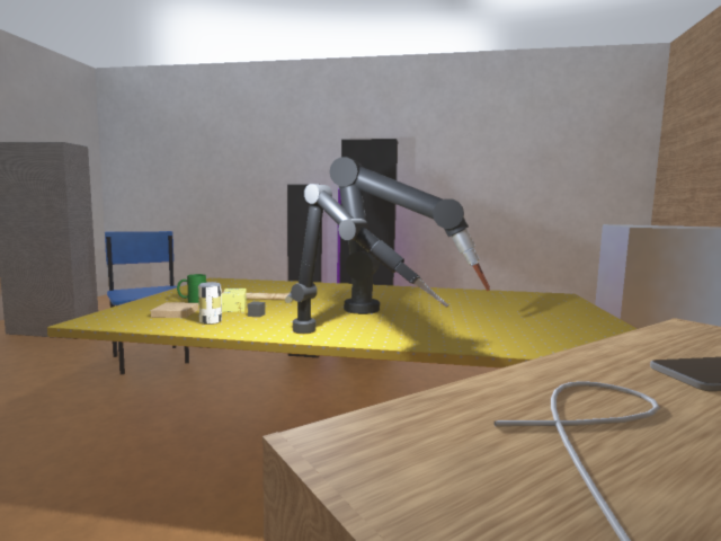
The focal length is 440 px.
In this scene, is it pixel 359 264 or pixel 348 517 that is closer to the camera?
pixel 348 517

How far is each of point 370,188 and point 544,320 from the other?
2.425 feet

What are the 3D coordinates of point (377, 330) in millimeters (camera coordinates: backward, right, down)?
(-1324, 52, 181)

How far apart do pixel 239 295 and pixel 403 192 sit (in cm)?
66.5

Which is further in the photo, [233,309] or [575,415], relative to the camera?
[233,309]

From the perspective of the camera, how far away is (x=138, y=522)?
144.3 centimetres

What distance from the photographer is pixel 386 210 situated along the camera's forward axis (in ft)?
9.697

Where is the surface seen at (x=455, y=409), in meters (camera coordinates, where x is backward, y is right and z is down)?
(-0.374, 0.081, 0.118)

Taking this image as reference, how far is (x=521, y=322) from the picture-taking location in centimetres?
145.2

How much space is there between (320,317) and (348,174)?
1.605 feet

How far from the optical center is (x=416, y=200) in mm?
1467

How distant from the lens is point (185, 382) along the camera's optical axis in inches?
102.20

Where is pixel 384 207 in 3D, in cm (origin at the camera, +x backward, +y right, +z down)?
(-295.6, 16.2, -41.9)

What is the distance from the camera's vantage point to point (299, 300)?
1.263 meters

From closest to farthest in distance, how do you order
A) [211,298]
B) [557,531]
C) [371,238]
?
[557,531], [371,238], [211,298]

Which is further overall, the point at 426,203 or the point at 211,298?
the point at 426,203

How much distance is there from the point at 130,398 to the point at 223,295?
1.295 m

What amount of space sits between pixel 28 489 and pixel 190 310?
36.31 inches

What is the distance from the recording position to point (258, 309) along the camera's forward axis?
4.770 feet

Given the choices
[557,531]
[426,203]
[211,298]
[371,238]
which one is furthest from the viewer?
[426,203]

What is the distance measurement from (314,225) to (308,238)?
4.0cm

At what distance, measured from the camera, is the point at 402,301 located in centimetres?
175.9

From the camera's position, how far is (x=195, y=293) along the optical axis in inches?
63.68
